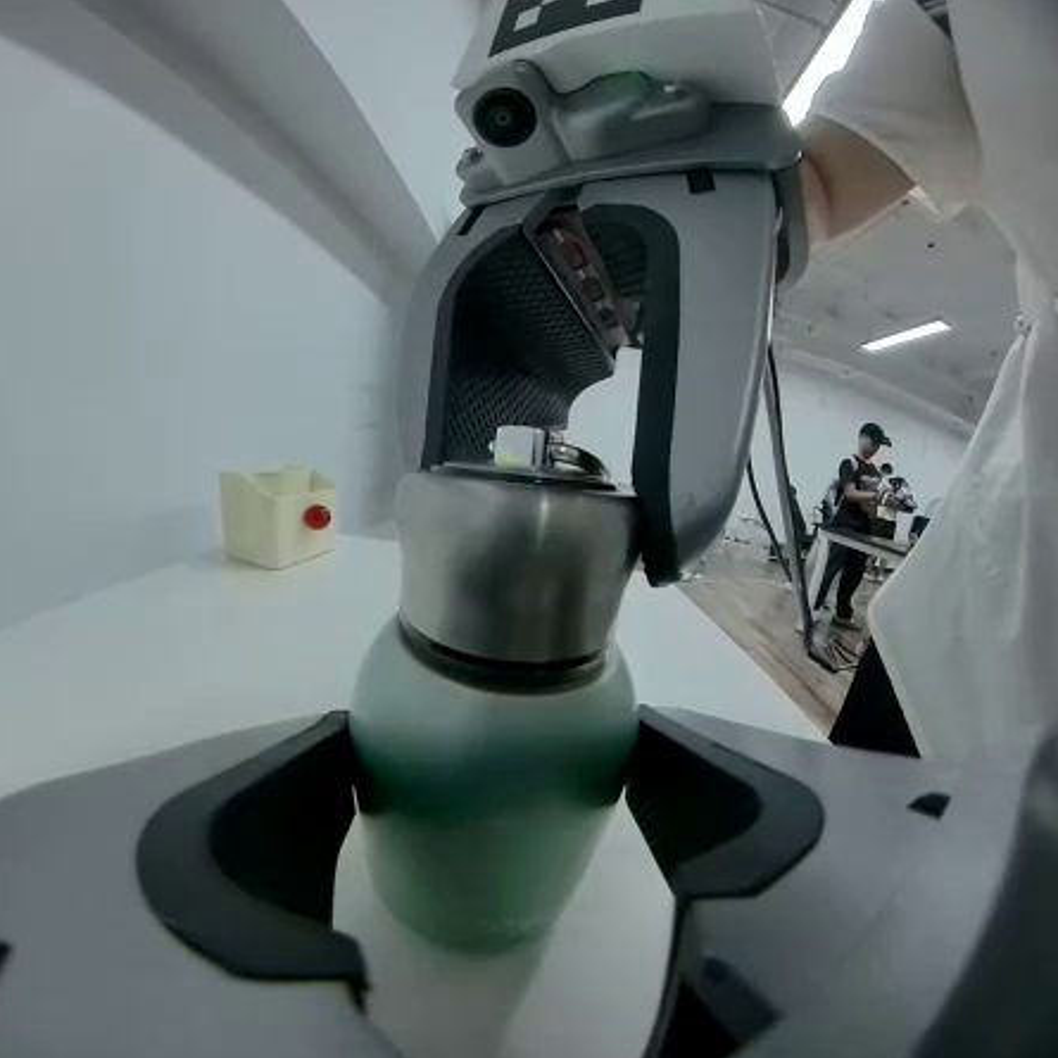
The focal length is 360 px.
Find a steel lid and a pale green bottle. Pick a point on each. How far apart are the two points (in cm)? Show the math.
Steel lid: at (517, 567), depth ≈ 6.8 cm
Pale green bottle: at (488, 814), depth ≈ 7.1 cm
Difference in the image plane ≈ 6.0 cm
Depth difference = 7.1 - 6.8 = 0.3 cm
Distance = sqrt(difference in the image plane^2 + depth difference^2) = sqrt(6.0^2 + 0.3^2) = 6.0 cm
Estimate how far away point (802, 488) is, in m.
3.405
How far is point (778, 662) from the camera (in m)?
1.742
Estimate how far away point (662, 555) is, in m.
0.062
